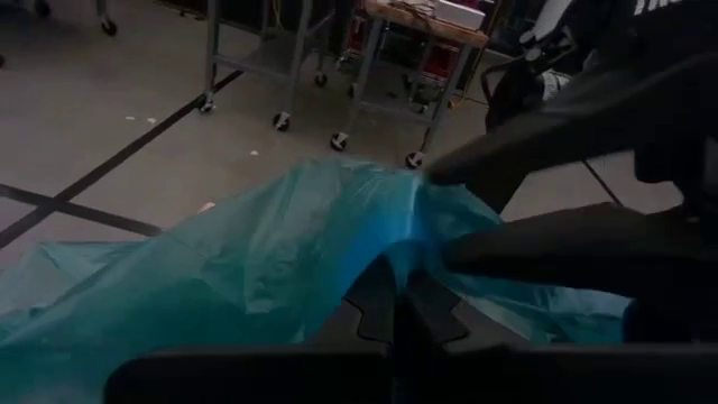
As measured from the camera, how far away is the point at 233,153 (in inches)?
88.25

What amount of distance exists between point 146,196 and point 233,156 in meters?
0.595

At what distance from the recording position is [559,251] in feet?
0.325

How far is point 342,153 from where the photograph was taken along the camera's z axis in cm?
259.1

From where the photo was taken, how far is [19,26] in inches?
111.34

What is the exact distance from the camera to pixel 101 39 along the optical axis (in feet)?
9.918

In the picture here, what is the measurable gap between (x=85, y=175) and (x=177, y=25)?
274.7cm

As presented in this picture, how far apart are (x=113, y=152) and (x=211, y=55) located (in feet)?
3.096

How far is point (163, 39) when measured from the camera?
3.370 meters

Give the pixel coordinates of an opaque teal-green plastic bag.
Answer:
(258, 258)

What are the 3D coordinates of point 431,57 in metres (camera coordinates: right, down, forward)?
(0.623, -1.314, 3.225)

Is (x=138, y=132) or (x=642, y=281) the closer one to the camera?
(x=642, y=281)

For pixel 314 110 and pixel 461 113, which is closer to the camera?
pixel 314 110

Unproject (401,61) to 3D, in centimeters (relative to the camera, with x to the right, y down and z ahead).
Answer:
(35.5, -128.8, 323.7)

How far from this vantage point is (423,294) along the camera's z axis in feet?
0.252

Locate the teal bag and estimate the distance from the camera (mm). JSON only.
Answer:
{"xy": [401, 249], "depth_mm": 99}

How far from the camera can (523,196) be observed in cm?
284.5

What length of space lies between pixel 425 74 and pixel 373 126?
753mm
